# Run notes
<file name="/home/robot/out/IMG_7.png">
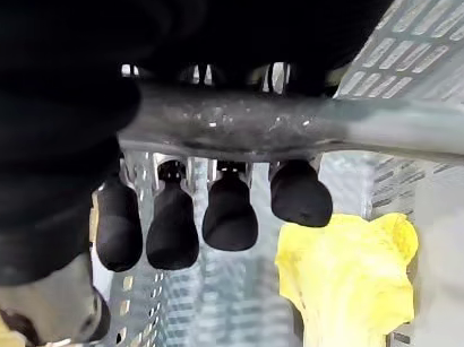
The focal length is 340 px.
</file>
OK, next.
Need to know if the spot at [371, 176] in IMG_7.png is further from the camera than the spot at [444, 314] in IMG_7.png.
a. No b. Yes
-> b
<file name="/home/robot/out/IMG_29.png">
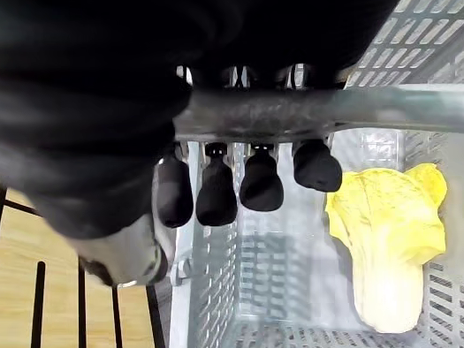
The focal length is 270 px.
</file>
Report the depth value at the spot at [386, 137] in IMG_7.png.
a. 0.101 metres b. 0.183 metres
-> a
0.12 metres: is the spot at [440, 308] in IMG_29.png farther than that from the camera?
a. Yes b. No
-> a
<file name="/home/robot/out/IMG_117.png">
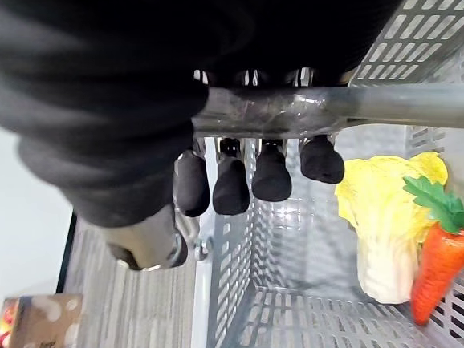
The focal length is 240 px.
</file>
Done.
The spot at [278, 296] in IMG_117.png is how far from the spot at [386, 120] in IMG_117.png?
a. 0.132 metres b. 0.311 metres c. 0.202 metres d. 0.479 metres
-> b
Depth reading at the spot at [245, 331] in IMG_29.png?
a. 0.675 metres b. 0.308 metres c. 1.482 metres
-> b
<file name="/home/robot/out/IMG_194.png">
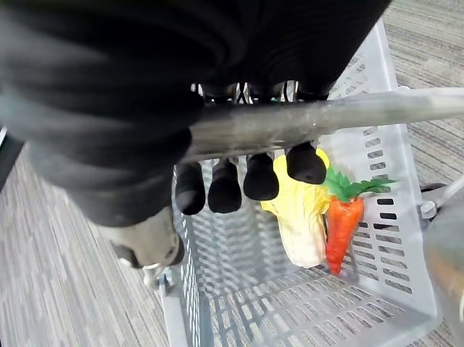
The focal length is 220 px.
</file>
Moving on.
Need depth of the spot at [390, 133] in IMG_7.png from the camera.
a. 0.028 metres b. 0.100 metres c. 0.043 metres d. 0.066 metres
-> b
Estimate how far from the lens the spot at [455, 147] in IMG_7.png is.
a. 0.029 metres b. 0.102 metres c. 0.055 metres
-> b
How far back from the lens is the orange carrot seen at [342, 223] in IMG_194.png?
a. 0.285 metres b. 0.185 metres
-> a
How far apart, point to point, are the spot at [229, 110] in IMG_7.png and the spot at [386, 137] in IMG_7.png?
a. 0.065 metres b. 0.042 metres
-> b
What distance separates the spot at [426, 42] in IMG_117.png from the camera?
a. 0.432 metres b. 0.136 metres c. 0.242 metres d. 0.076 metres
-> c
